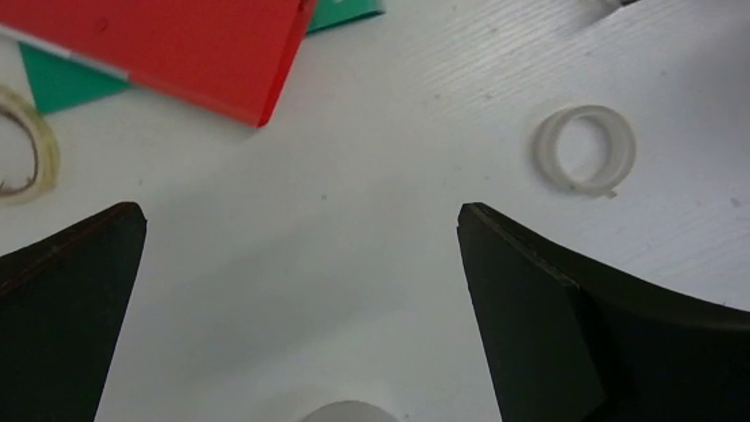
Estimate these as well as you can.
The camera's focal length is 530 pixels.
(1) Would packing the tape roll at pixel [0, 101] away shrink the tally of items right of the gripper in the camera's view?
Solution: no
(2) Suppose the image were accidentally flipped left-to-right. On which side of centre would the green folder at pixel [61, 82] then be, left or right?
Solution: right
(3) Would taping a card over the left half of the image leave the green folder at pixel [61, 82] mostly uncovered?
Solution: no
